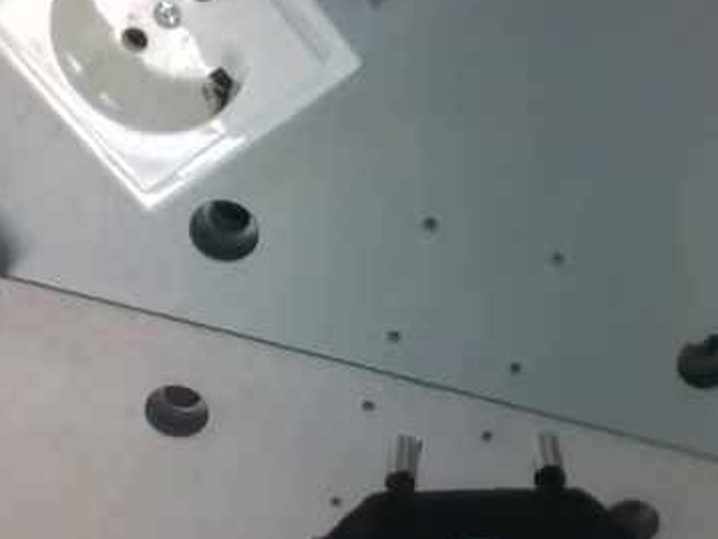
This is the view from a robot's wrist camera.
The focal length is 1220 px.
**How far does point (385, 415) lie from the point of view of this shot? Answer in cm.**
About 35.3 centimeters.

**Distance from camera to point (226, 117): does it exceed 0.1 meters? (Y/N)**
Y

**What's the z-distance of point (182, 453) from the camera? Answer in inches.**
Estimated at 14.2 inches.

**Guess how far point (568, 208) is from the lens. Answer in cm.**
Somewhere near 32.1 centimeters.

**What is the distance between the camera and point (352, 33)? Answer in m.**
Looks like 0.268 meters.

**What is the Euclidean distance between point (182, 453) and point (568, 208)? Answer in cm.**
The distance is about 13.2 centimeters.

